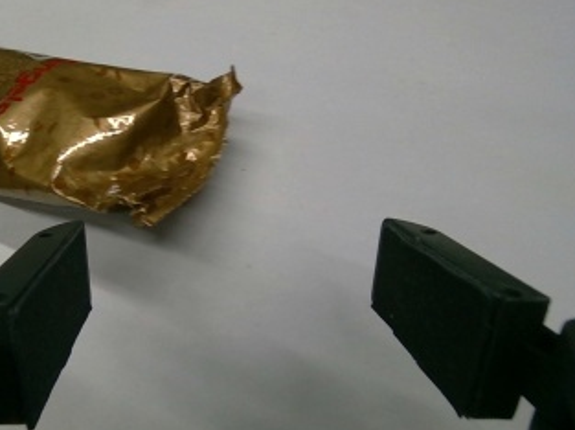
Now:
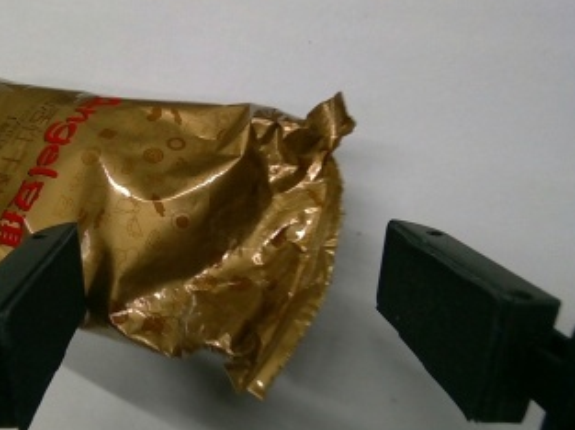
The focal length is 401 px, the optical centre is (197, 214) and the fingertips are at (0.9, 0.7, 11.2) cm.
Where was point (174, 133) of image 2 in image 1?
[115, 85]
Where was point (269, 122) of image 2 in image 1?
[182, 81]
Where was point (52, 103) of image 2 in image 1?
[23, 58]
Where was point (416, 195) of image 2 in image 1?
[290, 149]
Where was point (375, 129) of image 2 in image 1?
[267, 107]
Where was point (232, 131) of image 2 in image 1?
[156, 86]
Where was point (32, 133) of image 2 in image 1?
[6, 77]
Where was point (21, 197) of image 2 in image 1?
out of view
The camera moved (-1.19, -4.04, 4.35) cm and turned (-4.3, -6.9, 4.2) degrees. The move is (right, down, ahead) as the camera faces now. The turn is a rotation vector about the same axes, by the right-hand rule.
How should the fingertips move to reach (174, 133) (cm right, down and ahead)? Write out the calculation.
In image 1: (115, 85)
Lens distortion: small
Without the rotation = (115, 85) rotated by (4.3, 6.9, -4.2) degrees = (152, 58)
Parallax in y = 58 - 133 = -75 px
Pixels from centre = 58 - 214 = -156 px
Depth = (focal length · move down - pixels from centre · move ahead) / parallax = (401 · (-4.04) - (-156) · 4.35) / (-75) = (-1620.04 - (-678.6)) / (-75) = -941.44 / (-75) = 12.6 cm
Right of the camera = (x - centre x) · depth / focal length = (174 - 197) · 12.6 / 401 = -0.7 cm
Down from the camera = (y - centre y) · depth / focal length = (133 - 214) · 12.6 / 401 = -2.5 cm
Offset = (right, down, depth) - fingertips = (-0.7, -2.5, 12.6) - (0.9, 0.7, 11.2) = (-1.6, -3.2, 1.4) cm
Between the fingers? no
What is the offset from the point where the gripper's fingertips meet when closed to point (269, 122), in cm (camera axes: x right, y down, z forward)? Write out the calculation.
In image 1: (182, 81)
Lens distortion: small
Without the rotation = (182, 81) rotated by (4.3, 6.9, -4.2) degrees = (219, 46)
Parallax in y = 46 - 122 = -76 px
Pixels from centre = 46 - 214 = -168 px
Depth = (focal length · move down - pixels from centre · move ahead) / parallax = (401 · (-4.04) - (-168) · 4.35) / (-76) = (-1620.04 - (-730.8)) / (-76) = -889.24 / (-76) = 11.7 cm
Right of the camera = (x - centre x) · depth / focal length = (269 - 197) · 11.7 / 401 = 2.1 cm
Down from the camera = (y - centre y) · depth / focal length = (122 - 214) · 11.7 / 401 = -2.7 cm
Offset = (right, down, depth) - fingertips = (2.1, -2.7, 11.7) - (0.9, 0.7, 11.2) = (1.2, -3.4, 0.5) cm
Between the fingers? no
